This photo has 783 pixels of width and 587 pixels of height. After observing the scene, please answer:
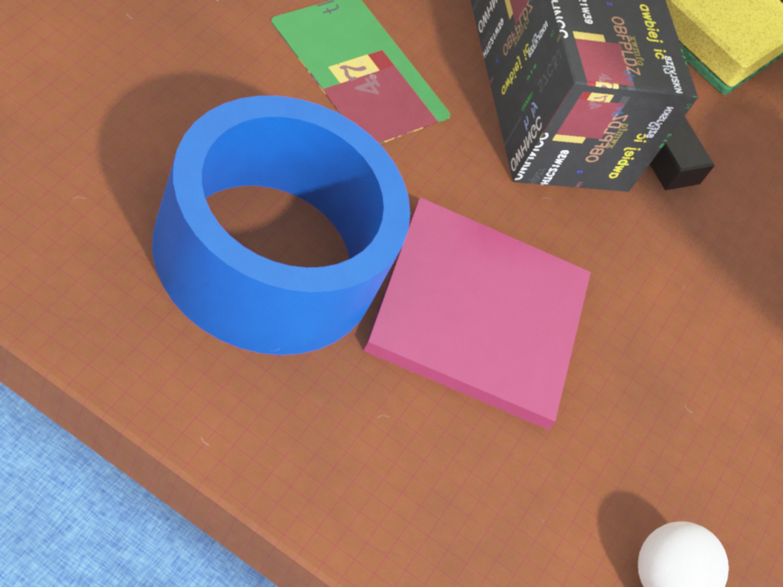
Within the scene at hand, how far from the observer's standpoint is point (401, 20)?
710 millimetres

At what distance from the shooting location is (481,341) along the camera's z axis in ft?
1.980

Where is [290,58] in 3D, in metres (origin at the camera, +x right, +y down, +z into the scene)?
(-0.049, -0.113, 0.671)

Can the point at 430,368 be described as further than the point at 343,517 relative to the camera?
Yes

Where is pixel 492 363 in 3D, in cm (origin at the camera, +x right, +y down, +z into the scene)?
(4.3, 3.0, 59.9)

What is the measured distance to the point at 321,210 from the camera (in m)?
0.624

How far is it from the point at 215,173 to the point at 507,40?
0.576ft

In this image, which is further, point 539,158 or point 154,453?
point 539,158

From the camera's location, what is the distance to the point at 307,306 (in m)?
0.548

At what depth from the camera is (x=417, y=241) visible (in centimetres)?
62.3

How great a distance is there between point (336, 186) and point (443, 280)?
0.063 meters

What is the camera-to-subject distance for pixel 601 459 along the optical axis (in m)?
0.598

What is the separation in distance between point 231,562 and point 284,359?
0.725 metres

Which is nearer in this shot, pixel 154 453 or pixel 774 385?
pixel 154 453

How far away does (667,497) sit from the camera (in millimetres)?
598

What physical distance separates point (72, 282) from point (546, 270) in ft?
0.698

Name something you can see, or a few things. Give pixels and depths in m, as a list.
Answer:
- card [361,68]: 0.681 m

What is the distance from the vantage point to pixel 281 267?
54.1 centimetres
